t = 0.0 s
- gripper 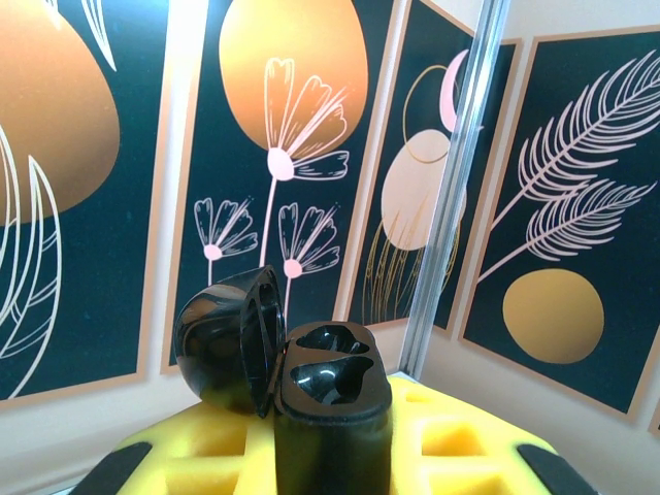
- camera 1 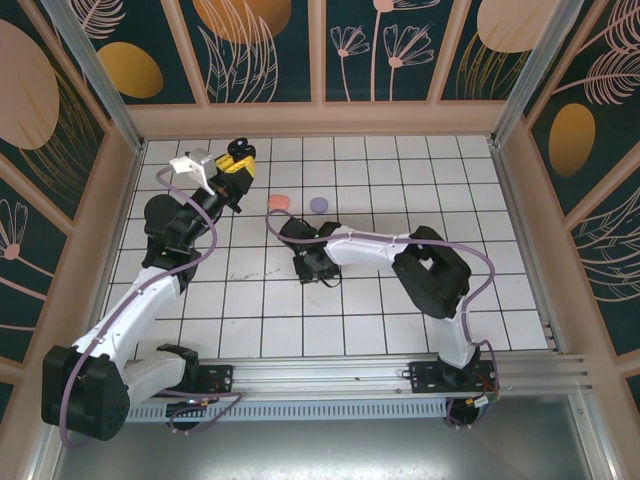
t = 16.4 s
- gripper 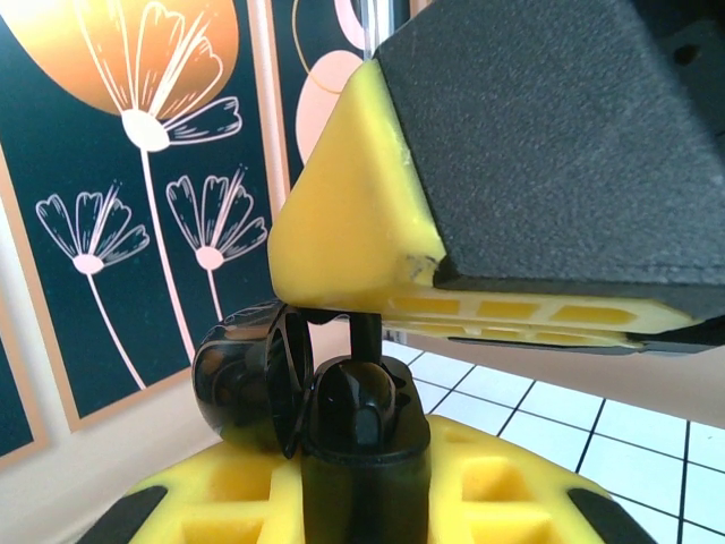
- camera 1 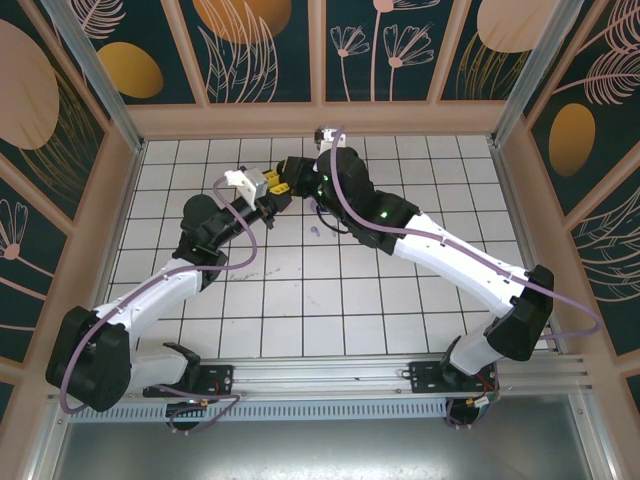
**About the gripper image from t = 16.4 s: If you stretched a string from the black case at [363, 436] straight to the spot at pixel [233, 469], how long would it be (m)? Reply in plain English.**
Taking depth into account, the black case at [363, 436] and the spot at pixel [233, 469] are 0.021m apart.

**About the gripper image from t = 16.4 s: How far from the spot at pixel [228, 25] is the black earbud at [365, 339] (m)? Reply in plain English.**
The 3D distance between the black earbud at [365, 339] and the spot at pixel [228, 25] comes to 0.610m.

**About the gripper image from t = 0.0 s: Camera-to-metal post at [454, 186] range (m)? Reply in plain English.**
The metal post at [454, 186] appears at a camera distance of 0.878m.

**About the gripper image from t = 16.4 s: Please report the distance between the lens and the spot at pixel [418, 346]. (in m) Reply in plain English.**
The photo places the spot at pixel [418, 346] at a depth of 0.881m.

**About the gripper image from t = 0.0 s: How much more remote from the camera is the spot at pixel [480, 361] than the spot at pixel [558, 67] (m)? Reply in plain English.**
From the camera, the spot at pixel [480, 361] is more distant than the spot at pixel [558, 67] by 0.119m.

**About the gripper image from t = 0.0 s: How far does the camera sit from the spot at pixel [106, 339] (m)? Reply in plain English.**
The spot at pixel [106, 339] appears at a camera distance of 0.498m.

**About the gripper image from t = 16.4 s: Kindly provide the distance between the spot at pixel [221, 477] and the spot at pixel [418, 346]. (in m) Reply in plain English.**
The distance of the spot at pixel [221, 477] from the spot at pixel [418, 346] is about 0.833m.

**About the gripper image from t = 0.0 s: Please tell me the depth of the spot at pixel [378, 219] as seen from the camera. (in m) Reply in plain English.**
Relative to the camera, the spot at pixel [378, 219] sits at a depth of 0.779m.

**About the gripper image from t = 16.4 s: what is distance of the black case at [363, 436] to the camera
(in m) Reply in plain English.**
In camera coordinates, the black case at [363, 436] has a depth of 0.063m.

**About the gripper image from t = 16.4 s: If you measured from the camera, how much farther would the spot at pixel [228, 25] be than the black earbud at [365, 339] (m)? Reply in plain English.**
Relative to the camera, the spot at pixel [228, 25] is deeper than the black earbud at [365, 339] by 0.485m.

